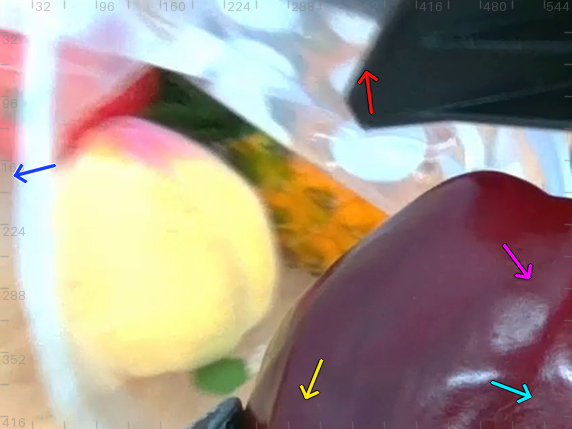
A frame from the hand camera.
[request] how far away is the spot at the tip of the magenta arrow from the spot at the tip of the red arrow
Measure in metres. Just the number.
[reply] 0.123
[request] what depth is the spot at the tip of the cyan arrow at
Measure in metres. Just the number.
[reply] 0.109
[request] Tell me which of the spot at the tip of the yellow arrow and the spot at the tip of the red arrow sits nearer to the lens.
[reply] spot at the tip of the yellow arrow
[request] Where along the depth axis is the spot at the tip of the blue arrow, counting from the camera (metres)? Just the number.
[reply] 0.390
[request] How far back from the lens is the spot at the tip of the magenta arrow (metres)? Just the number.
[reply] 0.118
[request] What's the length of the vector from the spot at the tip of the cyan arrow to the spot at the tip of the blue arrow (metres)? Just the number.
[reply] 0.316
